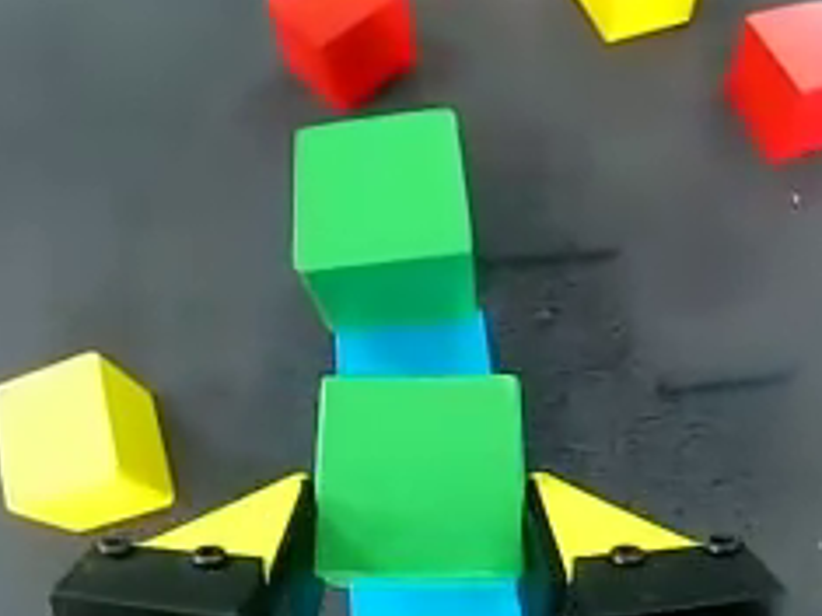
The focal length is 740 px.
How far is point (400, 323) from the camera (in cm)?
14.3
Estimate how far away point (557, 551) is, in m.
0.082
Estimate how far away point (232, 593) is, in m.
0.069
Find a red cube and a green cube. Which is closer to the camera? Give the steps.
Red cube: pixel (799, 82), depth ~ 17.3 cm
Green cube: pixel (417, 453), depth ~ 9.6 cm
Compare the depths: 9.6 < 17.3
Closer to the camera: green cube
